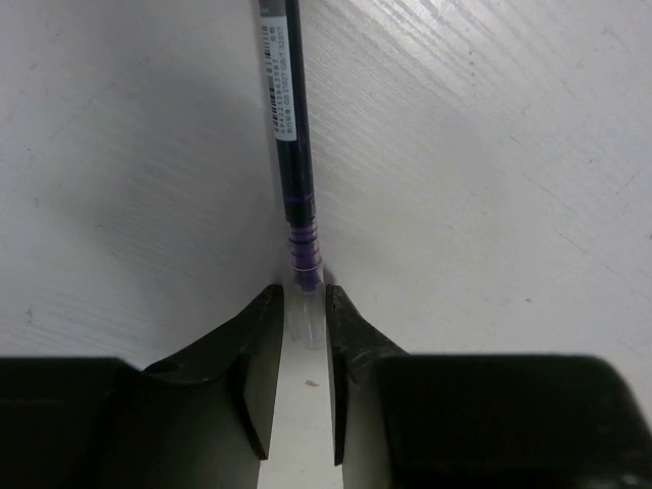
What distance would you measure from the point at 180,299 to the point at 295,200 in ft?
0.196

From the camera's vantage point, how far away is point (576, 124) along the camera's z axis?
12.4 cm

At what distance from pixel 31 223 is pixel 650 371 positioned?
0.945ft

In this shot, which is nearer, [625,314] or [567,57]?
[567,57]

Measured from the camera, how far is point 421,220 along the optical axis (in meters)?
0.138

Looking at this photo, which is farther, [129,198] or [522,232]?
[522,232]

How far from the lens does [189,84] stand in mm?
105

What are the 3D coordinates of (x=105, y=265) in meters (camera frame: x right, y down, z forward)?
(-0.072, 0.006, 0.135)

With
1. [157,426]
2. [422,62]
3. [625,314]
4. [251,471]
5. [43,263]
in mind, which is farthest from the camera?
[625,314]

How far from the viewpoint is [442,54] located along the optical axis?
0.108 metres

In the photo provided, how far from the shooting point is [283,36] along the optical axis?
9.6cm

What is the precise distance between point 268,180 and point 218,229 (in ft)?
0.079

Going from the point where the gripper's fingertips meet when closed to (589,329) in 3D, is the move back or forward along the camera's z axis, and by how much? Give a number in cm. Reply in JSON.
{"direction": "forward", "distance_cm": 3.4}

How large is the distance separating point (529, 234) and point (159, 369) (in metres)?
0.134

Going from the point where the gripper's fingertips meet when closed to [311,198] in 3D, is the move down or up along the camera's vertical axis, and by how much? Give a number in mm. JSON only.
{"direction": "up", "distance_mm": 32}

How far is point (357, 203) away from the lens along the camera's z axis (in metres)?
0.132

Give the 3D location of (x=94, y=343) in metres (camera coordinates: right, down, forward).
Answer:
(-0.087, 0.037, 0.154)

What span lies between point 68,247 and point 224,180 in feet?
0.186

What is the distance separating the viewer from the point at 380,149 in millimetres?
122

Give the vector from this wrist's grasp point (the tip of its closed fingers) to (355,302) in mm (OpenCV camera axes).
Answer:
(20, 4, 7)

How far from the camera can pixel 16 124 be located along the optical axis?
106 millimetres

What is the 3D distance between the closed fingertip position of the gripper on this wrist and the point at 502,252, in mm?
77

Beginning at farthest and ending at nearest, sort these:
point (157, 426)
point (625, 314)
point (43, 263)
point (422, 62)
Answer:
point (625, 314)
point (43, 263)
point (422, 62)
point (157, 426)

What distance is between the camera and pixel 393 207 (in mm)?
134

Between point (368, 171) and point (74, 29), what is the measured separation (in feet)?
0.280

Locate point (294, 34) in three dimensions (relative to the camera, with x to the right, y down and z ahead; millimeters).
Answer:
(-6, -52, 97)
